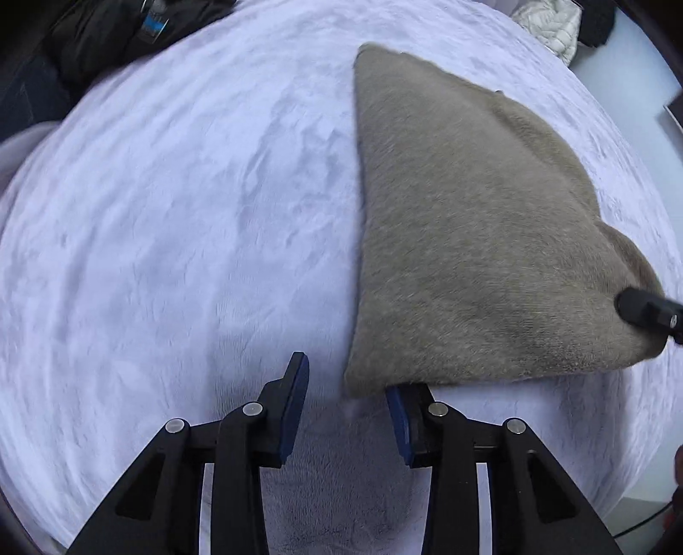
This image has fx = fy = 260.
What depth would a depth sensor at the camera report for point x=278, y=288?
0.146 m
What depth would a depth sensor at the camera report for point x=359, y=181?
0.171 m
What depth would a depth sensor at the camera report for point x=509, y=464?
0.048 m
